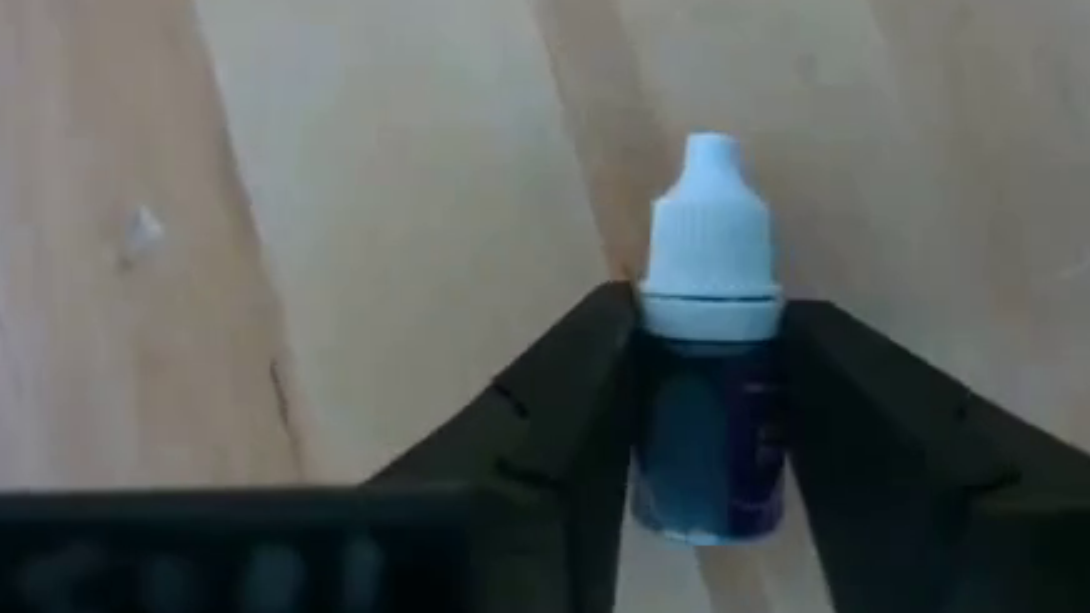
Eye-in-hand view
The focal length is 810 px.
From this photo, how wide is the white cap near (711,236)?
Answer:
Approx. 1.4 cm.
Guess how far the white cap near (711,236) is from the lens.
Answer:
Approx. 9.8 cm.
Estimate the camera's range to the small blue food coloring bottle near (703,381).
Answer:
Approx. 9.5 cm.
